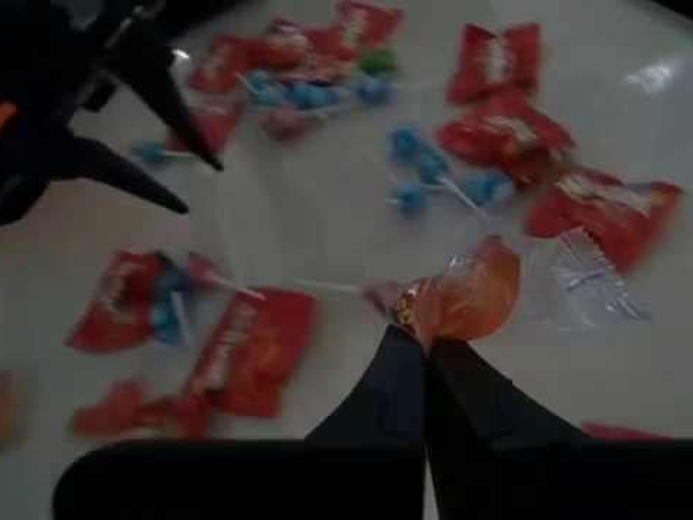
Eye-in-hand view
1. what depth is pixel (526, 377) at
~248 mm
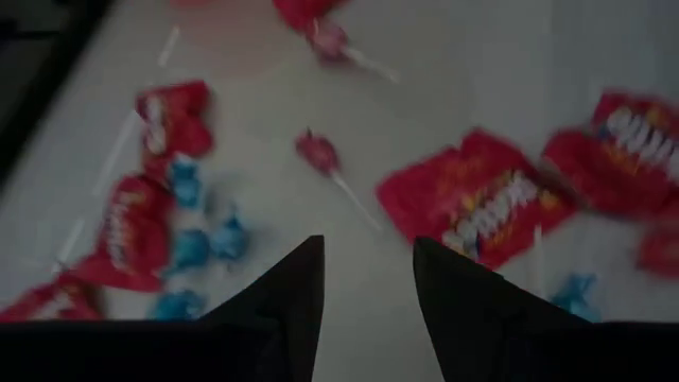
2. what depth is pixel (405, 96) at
~237 mm
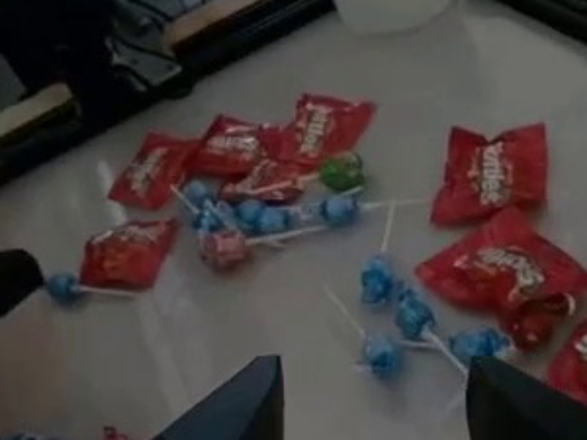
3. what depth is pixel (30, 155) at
~657 mm
